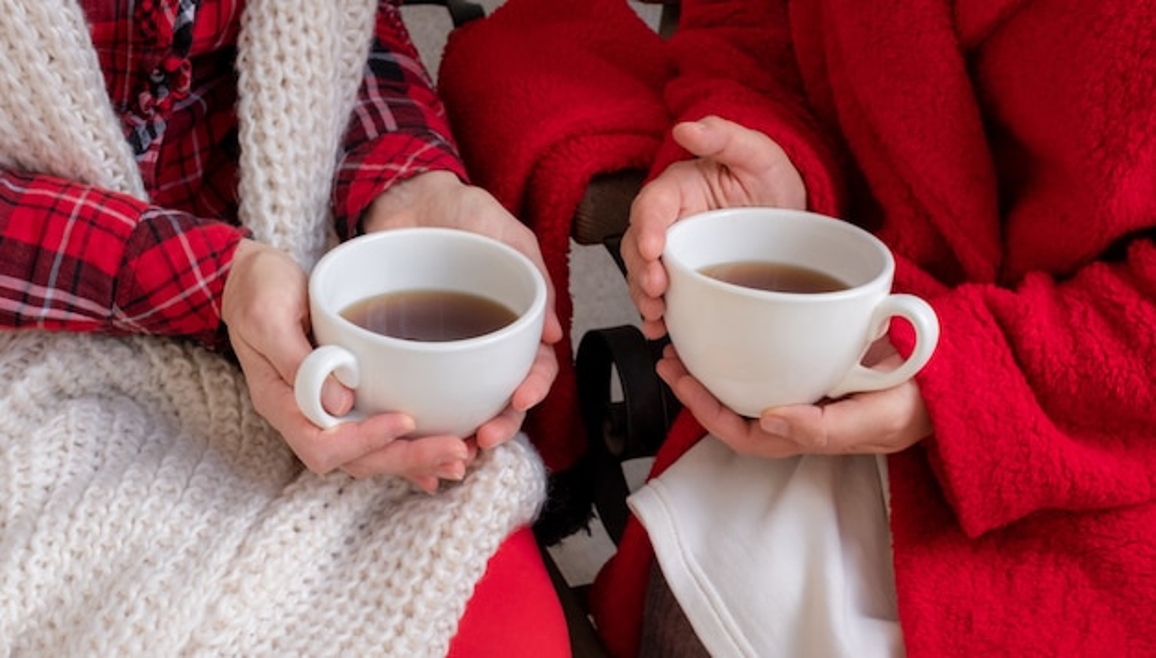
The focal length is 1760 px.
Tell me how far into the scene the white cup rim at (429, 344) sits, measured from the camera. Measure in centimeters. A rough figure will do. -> About 75 centimeters.
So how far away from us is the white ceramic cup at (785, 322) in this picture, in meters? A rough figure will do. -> Looks like 0.76 meters.
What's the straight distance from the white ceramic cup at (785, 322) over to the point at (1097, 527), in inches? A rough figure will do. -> Somewhere around 8 inches.
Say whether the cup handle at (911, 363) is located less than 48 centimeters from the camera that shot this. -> nope
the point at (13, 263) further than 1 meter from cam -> nope
